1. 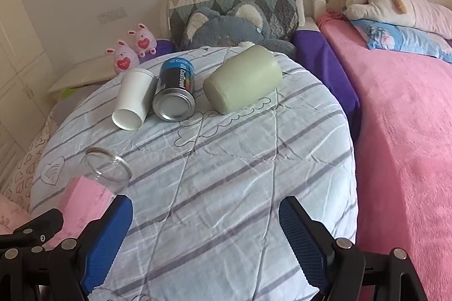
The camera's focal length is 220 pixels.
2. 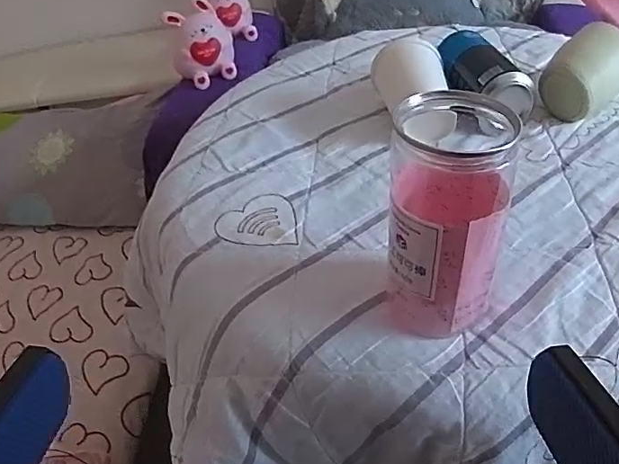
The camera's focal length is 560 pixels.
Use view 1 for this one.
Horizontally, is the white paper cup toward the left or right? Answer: left
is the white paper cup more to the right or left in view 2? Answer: right
